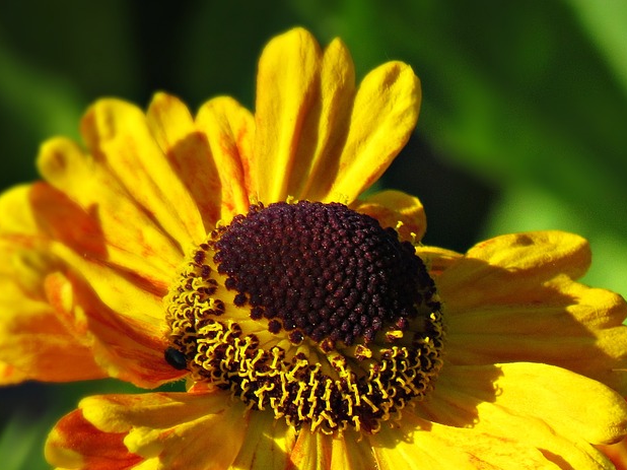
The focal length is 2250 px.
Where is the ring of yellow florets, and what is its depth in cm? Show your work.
Pixel: (309, 316)
Edges: (175, 284), (439, 347)
Apparent span = sqrt((439 - 175)^2 + (347 - 284)^2) = 271 px
Real span ≈ 2.0 cm
Depth = focal length * real span / apparent span = 2250 * 2.0 / 271 = 16.6 cm
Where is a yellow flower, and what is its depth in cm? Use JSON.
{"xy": [302, 351], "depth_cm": 16.4}
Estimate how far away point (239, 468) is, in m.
0.16
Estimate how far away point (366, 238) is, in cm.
16.1
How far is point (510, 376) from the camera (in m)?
0.17
